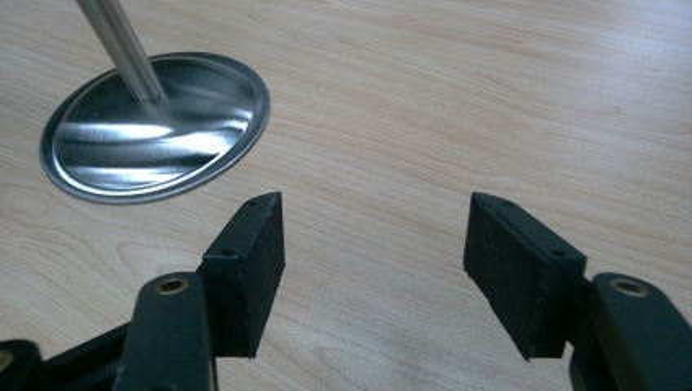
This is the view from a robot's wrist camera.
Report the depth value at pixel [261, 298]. 8.2 centimeters
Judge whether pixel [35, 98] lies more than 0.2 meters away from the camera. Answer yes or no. Yes
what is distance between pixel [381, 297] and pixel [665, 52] 30.5 centimeters
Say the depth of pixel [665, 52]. 27.7 centimeters
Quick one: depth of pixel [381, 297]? 16.4 centimeters
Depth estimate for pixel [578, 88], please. 25.3 centimeters
